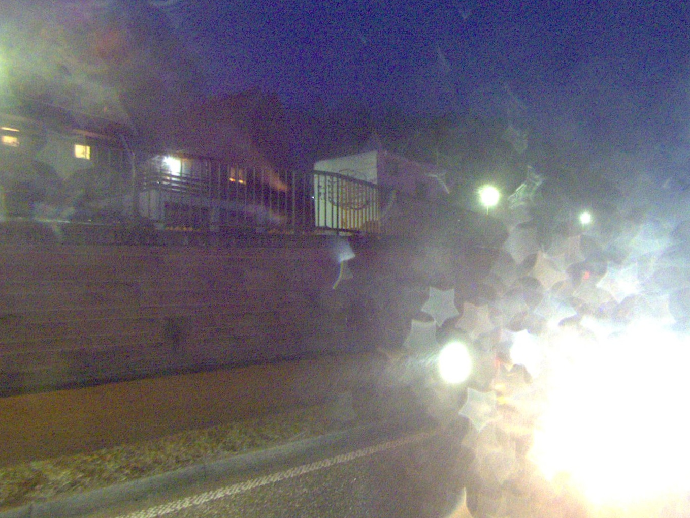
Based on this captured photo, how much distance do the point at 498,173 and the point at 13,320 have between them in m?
65.9

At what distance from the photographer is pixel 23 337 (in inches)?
223

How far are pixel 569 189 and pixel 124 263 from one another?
35.3 meters

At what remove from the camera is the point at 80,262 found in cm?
602

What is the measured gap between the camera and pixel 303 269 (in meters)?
7.71

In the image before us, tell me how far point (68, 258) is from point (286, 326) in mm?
2912

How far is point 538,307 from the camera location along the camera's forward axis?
468 cm

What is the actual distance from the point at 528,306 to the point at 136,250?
464 centimetres

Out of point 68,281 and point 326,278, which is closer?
point 68,281

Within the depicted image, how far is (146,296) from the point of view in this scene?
641 centimetres

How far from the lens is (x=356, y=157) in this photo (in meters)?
14.1

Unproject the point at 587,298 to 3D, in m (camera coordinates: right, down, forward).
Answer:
(2.64, 0.41, 5.33)

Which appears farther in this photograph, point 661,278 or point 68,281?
point 661,278

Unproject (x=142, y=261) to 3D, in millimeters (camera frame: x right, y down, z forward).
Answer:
(-2487, 28, 6415)

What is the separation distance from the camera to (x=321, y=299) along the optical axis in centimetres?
786

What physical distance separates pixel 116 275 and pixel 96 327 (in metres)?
0.61

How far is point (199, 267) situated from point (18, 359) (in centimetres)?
217

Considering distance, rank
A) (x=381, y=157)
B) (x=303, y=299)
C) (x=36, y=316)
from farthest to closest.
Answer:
(x=381, y=157) → (x=303, y=299) → (x=36, y=316)

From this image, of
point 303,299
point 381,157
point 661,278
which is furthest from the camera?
point 381,157

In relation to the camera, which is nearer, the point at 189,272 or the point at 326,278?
the point at 189,272

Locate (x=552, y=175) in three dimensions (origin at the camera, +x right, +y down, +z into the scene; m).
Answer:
(15.36, -5.99, 36.47)

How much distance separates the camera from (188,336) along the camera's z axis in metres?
6.67

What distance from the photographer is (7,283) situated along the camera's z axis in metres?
5.63
